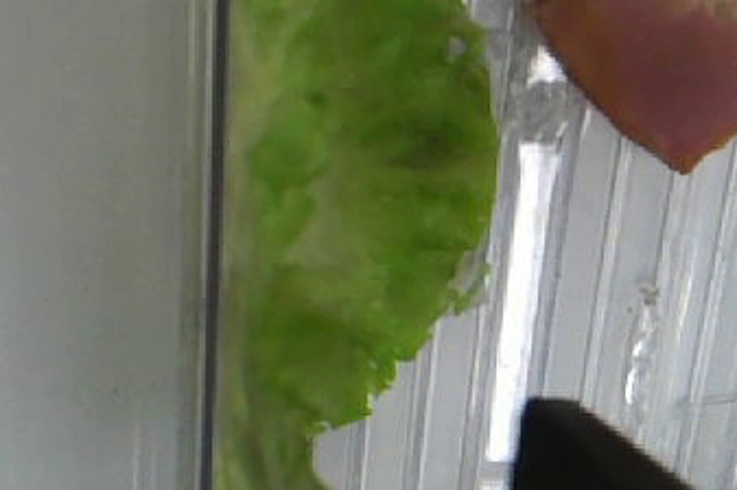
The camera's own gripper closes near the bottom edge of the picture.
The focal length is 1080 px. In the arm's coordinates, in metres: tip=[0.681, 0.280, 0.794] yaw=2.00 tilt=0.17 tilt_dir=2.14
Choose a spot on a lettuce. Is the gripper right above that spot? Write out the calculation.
Lettuce: pixel (361, 125)
Where the gripper would land: (143, 262)
Gap right in the picture ≈ 0.034 m
Gap up in the picture ≈ 0.025 m
Picture right, in the arm's axes = (cos(yaw), sin(yaw)) = (cos(2.00), sin(2.00)) = (-0.416, 0.909)
Picture up, in the arm's axes = (-sin(yaw), cos(yaw)) = (-0.909, -0.416)
Move = gap right × picture right + gap up × picture up = 0.034 × (-0.416, 0.909) + 0.025 × (-0.909, -0.416) = (-0.037, 0.021) m
Target = tip + move = (0.681, 0.280) + (-0.037, 0.021) = (0.644, 0.301) m
Distance to move = √((-0.037)² + 0.021²) = 0.043 m
Lined up (within 0.02 m)? 0.043 ≥ 0.02, so no
